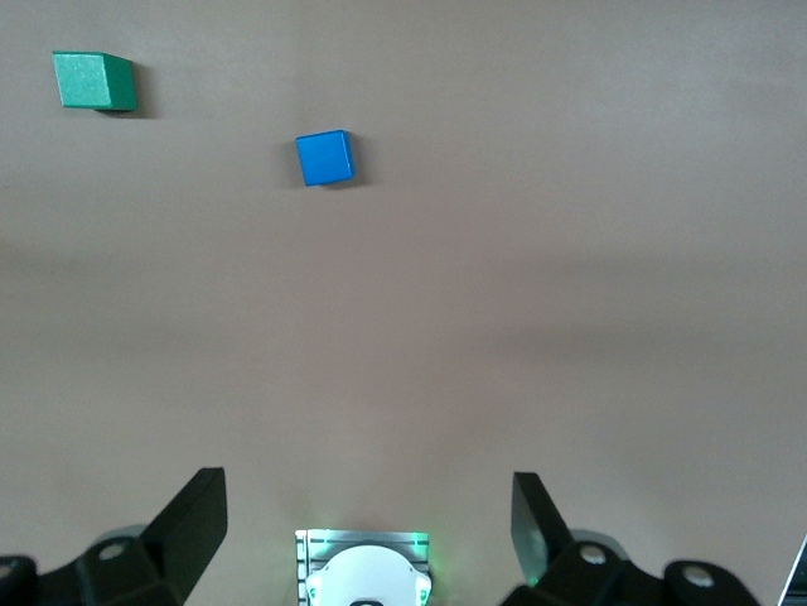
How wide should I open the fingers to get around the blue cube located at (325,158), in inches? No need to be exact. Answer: Around 2 in, I'd say.
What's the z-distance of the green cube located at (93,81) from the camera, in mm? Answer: That's 470 mm.
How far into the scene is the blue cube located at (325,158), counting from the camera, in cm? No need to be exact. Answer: It's 50 cm away.
